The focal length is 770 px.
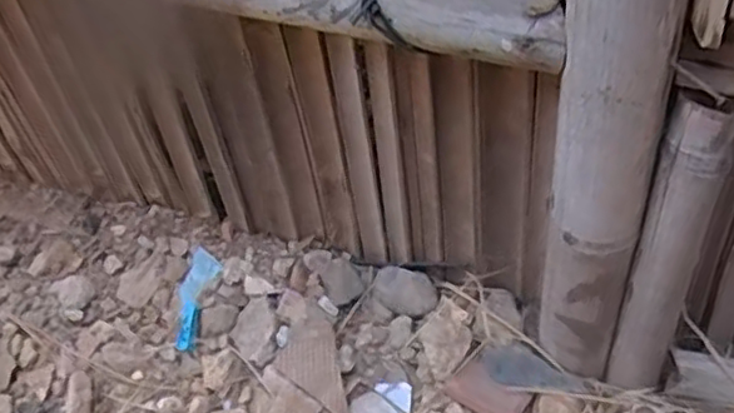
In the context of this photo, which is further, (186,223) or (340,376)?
(186,223)

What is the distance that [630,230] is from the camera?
0.64m

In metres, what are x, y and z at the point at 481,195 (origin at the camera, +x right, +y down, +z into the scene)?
(0.113, -0.011, 0.760)

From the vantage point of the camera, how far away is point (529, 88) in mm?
651

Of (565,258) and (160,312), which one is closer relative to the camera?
(565,258)

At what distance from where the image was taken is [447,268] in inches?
33.86

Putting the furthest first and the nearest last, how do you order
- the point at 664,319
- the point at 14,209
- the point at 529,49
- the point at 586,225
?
the point at 14,209, the point at 664,319, the point at 586,225, the point at 529,49

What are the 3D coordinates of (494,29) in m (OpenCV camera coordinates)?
(0.091, -0.127, 0.552)

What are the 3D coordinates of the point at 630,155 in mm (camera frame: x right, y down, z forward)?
(198, -38, 577)

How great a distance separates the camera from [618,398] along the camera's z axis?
2.498 feet

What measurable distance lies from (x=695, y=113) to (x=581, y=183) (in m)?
0.10

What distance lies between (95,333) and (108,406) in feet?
0.29

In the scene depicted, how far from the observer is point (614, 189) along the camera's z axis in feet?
1.97

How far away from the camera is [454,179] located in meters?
0.76

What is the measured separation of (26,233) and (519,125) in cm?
64.6

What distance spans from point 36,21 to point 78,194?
0.26m

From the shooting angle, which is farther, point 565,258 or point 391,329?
point 391,329

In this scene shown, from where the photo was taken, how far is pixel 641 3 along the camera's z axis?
48.4 cm

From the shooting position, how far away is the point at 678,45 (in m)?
0.52

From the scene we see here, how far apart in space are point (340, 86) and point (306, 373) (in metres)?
0.30

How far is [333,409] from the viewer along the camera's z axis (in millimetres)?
788

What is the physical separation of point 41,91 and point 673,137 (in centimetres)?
68.7

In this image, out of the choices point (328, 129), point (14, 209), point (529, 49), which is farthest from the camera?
point (14, 209)
